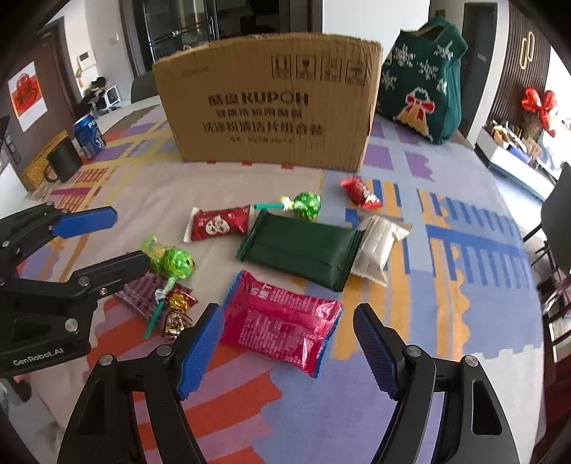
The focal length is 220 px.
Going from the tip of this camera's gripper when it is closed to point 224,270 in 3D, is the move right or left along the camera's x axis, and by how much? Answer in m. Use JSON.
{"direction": "left", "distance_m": 0.054}

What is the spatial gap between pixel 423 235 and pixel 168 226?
10.16 inches

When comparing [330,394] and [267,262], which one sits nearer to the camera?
[330,394]

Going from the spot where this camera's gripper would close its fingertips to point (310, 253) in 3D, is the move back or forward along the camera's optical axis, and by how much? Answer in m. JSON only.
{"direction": "forward", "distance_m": 0.031}

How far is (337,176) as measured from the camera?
235 millimetres

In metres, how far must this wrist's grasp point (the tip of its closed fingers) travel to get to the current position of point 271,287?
0.026

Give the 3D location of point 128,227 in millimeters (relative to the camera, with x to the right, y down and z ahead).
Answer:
(-186, -21, 205)

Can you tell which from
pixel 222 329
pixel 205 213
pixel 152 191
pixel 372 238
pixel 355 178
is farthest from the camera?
pixel 152 191

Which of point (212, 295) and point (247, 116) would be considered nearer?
point (212, 295)

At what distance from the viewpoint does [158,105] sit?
49.0 cm

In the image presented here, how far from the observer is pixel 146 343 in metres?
0.138

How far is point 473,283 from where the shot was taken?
0.512 feet

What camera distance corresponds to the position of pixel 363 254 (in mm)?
152

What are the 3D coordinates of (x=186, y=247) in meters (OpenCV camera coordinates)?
(-0.095, 0.002, 0.188)

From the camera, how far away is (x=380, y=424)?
0.104 meters

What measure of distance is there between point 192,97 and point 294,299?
0.221 meters

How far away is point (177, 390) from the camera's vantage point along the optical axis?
0.054 metres

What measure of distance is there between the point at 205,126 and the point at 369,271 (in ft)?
0.736

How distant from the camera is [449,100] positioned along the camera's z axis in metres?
0.220

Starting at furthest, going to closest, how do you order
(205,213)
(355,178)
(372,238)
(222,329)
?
(355,178), (205,213), (372,238), (222,329)

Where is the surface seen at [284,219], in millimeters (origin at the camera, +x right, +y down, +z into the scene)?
(-3, -22, 182)

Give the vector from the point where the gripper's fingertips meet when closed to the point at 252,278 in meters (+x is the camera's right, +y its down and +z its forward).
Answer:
(-0.028, -0.013, 0.028)

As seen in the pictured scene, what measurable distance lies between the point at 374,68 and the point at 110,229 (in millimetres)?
329

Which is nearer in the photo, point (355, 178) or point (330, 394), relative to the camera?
point (330, 394)

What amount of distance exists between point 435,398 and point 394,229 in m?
0.140

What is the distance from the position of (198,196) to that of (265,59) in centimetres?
15.9

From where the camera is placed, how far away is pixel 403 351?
70 millimetres
